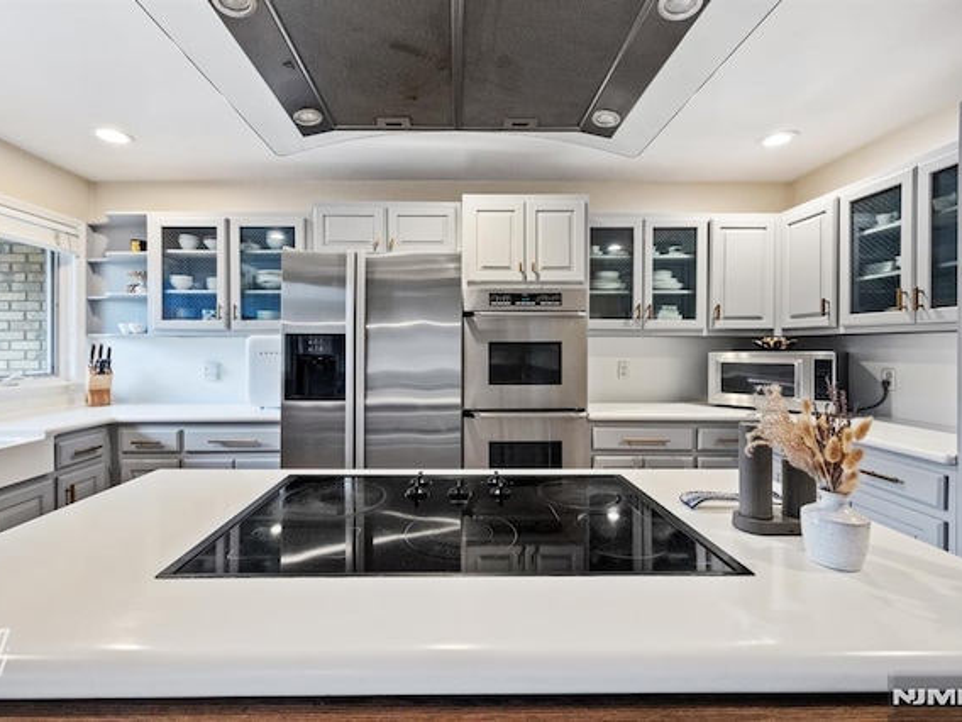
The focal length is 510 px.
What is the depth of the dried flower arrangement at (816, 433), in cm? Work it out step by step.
Opposite edges: (745, 435), (860, 474)
True span ≈ 20.6 cm
Span in pixels = √((860 - 745)² + (474 - 435)²) = 121 px
Depth = focal length · true span / span in pixels = 510 · 20.6 / 121 = 86.8 cm
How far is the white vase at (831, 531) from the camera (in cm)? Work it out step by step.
Opposite edges: (835, 493), (835, 570)
True span ≈ 13.1 cm
Span in pixels = 570 - 493 = 77 px
Depth = focal length · true span / span in pixels = 510 · 13.1 / 77 = 86.8 cm
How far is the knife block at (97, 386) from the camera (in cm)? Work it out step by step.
Opposite edges: (92, 369), (92, 406)
True span ≈ 24.2 cm
Span in pixels = 406 - 369 = 37 px
Depth = focal length · true span / span in pixels = 510 · 24.2 / 37 = 333.6 cm
